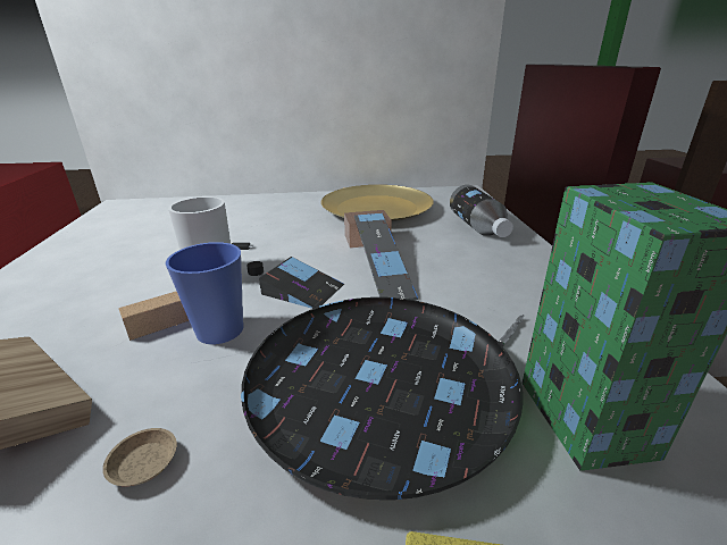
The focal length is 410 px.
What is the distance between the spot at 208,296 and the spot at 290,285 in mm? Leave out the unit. 138
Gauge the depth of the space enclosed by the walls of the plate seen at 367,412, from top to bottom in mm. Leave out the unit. 20
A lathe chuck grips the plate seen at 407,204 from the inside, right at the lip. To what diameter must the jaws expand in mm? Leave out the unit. 228
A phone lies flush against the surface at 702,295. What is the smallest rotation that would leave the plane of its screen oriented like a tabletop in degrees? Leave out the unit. 90
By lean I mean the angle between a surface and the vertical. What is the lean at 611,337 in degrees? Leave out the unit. 0
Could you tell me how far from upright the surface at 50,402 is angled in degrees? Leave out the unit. 66
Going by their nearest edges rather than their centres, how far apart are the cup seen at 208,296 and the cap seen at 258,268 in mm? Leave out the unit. 106
